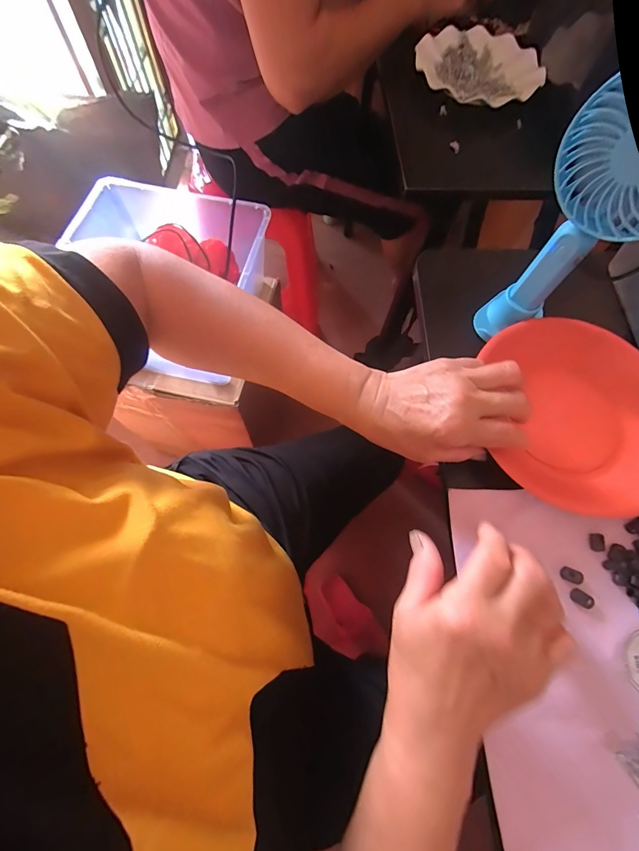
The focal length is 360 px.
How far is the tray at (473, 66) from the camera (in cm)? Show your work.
Opposite edges: (415, 57), (546, 74)
True size ≈ 19.8 cm
Size in the image = √((546 − 415)² + (74 − 57)²) = 132 px
Distance = focal length × true size / size in the image = 360 × 19.8 / 132 = 54.0 cm
